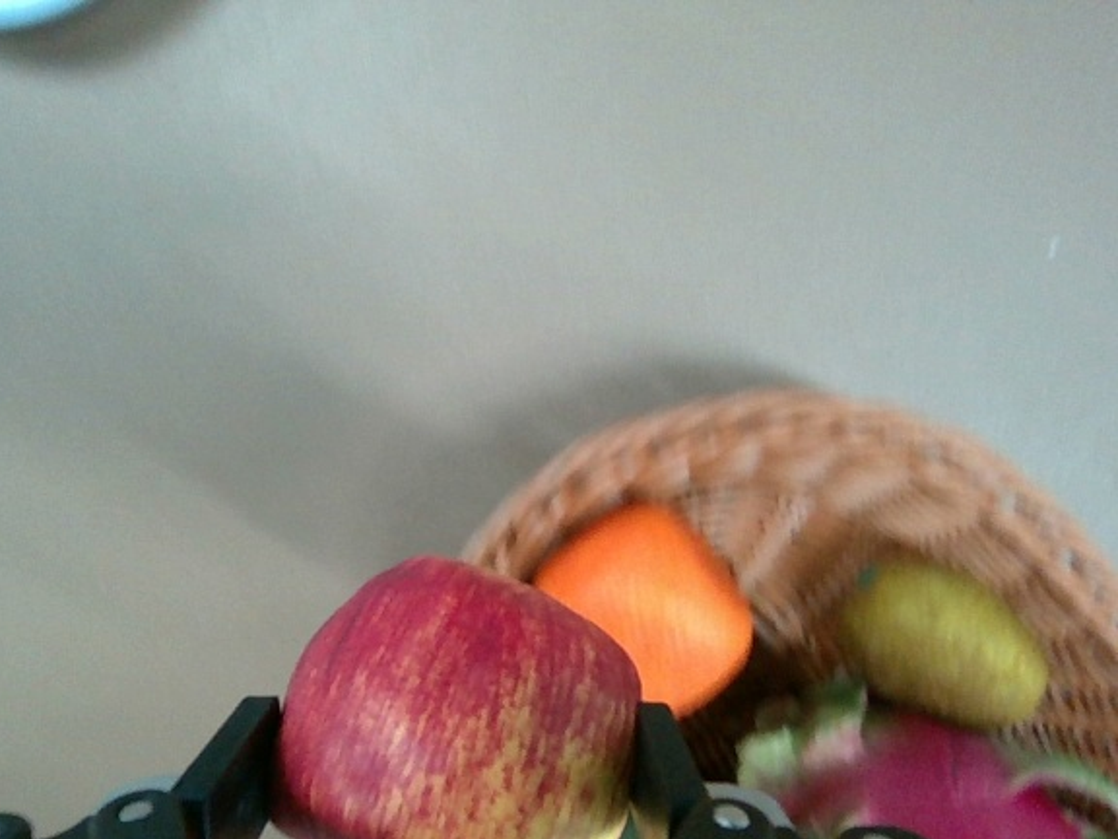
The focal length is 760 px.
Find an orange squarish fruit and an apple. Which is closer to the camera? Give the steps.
Orange squarish fruit: pixel (637, 571), depth ≈ 23.9 cm
Apple: pixel (455, 746), depth ≈ 11.9 cm
Comparison: 11.9 < 23.9
Closer to the camera: apple
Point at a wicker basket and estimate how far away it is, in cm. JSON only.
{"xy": [804, 484], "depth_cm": 27.8}
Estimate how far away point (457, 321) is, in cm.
30.8
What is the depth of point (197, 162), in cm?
30.8
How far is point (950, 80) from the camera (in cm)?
27.1
